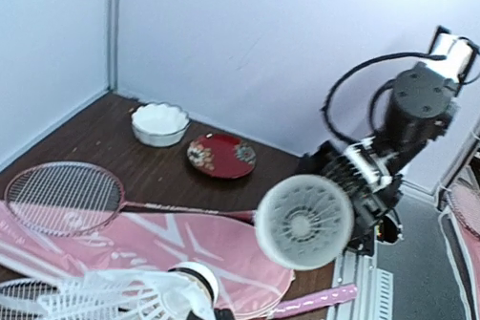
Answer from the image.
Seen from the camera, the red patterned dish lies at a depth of 0.75 m.
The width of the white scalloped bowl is 0.13 m.
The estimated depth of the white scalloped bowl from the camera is 0.79 m.
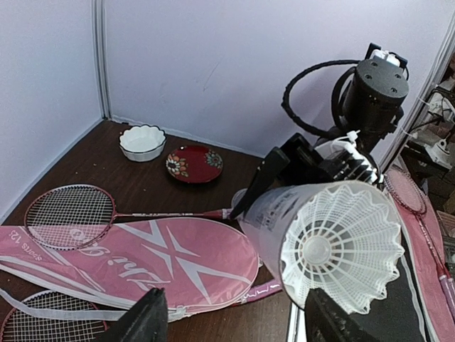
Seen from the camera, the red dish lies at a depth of 0.66 m.
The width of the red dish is 0.16 m.
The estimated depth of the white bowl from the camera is 0.67 m.
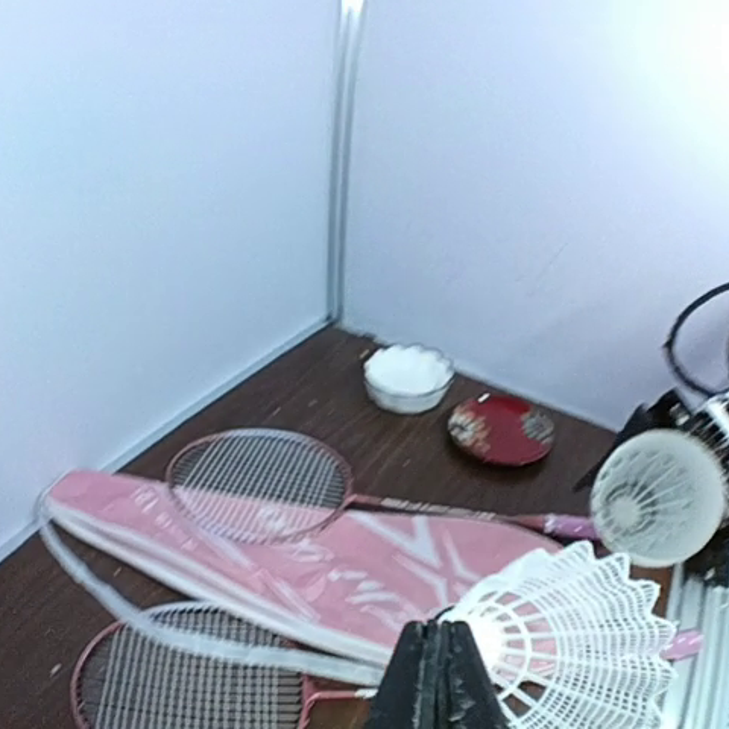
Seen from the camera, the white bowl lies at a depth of 0.83 m.
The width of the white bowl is 0.14 m.
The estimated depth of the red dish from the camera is 0.77 m.
